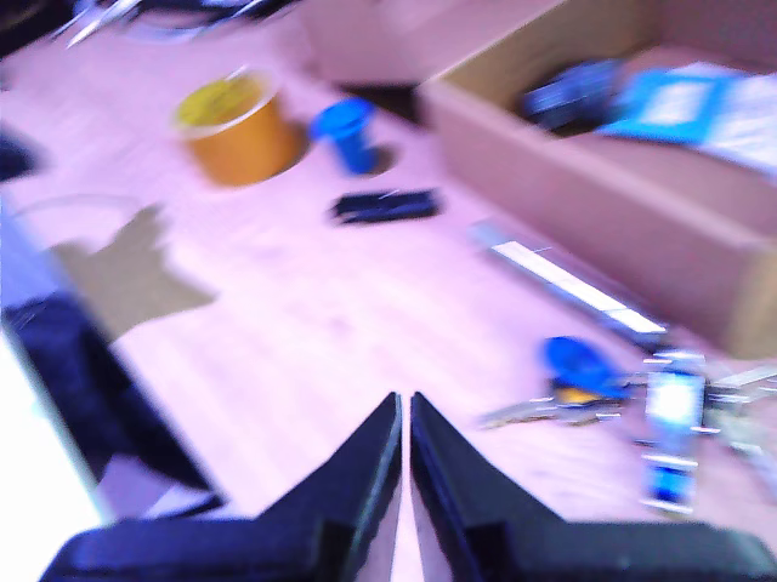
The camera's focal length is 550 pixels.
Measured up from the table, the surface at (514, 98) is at 1 inch.
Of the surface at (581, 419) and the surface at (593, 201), the surface at (593, 201) is higher.
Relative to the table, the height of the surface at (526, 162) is 2 inches.
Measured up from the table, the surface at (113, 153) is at 0 inches.
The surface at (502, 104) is 1 inch above the table.
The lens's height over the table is 9 inches.
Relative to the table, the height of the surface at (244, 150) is 1 inch.
